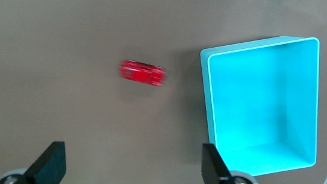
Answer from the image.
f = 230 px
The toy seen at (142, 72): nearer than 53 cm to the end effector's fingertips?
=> Yes.
